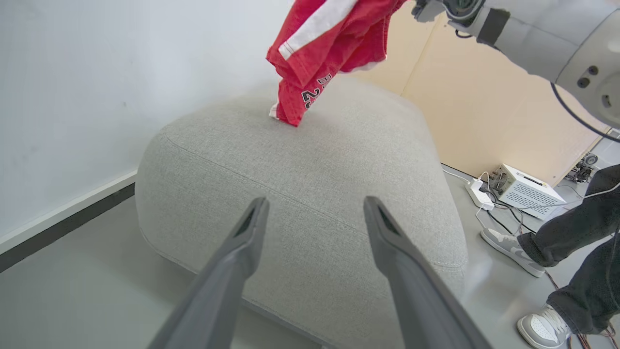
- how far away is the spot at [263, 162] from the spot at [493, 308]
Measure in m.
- about 0.819 m
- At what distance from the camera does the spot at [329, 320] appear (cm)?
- about 35.8 cm
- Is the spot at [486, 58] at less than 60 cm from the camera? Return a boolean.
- false
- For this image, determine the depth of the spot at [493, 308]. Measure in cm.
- about 68.8 cm
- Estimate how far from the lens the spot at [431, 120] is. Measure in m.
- about 1.371 m
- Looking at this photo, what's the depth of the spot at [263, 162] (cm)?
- about 34.4 cm
